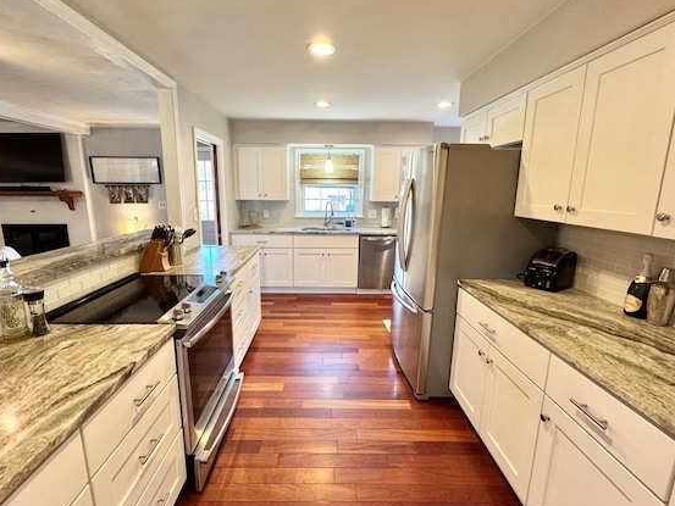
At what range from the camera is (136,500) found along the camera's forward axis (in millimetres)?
1073

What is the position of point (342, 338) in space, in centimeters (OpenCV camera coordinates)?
(4, 85, 316)

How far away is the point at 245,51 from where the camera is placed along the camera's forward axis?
2072 millimetres

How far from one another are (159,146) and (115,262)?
3.82m

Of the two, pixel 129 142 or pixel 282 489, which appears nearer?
pixel 282 489

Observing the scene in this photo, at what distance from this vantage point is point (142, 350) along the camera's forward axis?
1096mm

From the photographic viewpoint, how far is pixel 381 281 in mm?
4439

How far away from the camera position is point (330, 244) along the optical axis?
14.2 ft

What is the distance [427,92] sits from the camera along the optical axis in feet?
9.81

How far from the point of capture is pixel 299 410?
2123 mm

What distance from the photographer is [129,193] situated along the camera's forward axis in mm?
5002

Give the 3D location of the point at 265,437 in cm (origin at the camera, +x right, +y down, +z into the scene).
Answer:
(-44, 111, 189)

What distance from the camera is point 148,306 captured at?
4.98 ft

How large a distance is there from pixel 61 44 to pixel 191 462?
265cm

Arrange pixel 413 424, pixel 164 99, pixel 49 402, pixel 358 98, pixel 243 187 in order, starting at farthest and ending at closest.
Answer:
pixel 243 187 > pixel 358 98 > pixel 164 99 > pixel 413 424 > pixel 49 402

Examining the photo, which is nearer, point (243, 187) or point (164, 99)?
point (164, 99)

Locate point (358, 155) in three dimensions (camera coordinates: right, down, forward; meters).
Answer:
(0.30, -1.50, 4.81)

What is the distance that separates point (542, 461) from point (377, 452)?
2.74ft

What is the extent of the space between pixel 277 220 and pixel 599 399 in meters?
4.30

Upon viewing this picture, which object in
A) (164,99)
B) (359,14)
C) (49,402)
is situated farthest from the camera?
(164,99)

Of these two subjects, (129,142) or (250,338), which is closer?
(250,338)

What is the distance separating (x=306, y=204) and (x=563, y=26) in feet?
12.1

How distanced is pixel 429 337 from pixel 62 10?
2.71 m
